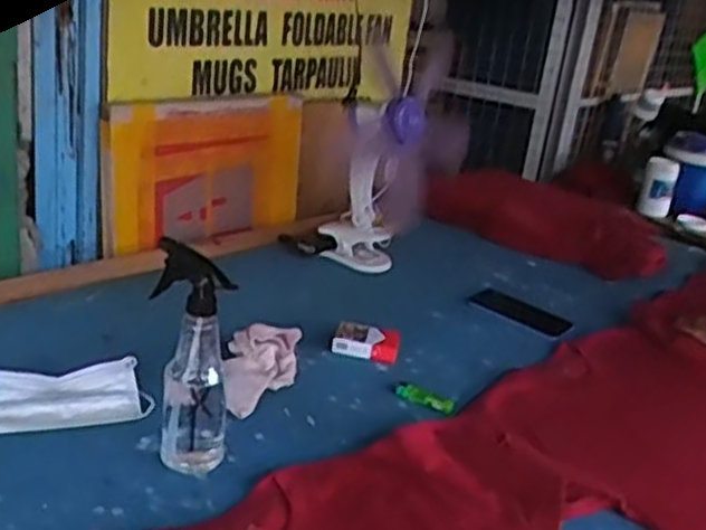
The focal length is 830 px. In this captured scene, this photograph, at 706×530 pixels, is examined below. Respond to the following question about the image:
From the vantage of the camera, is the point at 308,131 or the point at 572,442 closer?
the point at 572,442

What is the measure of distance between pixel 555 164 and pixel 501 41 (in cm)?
44.1

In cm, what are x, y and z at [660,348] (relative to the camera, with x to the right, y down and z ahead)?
(47.3, 12.8, 127.8)

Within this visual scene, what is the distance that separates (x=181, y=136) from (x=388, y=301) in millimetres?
488

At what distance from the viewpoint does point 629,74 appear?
275.2 cm

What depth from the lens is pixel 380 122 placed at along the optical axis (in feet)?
4.309

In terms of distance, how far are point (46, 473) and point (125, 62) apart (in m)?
0.790

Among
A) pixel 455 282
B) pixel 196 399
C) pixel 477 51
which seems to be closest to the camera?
pixel 196 399

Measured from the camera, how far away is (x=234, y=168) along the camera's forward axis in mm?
1576

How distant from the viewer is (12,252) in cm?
134.1

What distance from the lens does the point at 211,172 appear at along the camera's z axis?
5.041 ft

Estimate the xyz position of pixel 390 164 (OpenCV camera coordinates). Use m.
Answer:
(0.064, -0.171, 1.419)

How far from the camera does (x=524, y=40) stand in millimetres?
2574

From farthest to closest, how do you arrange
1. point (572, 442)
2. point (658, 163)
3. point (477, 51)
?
1. point (477, 51)
2. point (658, 163)
3. point (572, 442)

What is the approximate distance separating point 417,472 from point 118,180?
801 millimetres

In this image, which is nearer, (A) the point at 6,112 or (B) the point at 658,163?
(A) the point at 6,112

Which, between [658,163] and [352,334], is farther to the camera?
[658,163]

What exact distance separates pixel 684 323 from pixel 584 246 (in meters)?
0.304

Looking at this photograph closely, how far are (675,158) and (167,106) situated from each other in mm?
1536

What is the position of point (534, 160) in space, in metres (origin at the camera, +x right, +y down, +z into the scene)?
(0.601, -0.346, 2.750)

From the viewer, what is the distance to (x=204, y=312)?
842 mm

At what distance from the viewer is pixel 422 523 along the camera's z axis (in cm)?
84.1

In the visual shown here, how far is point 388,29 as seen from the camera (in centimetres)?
179.5
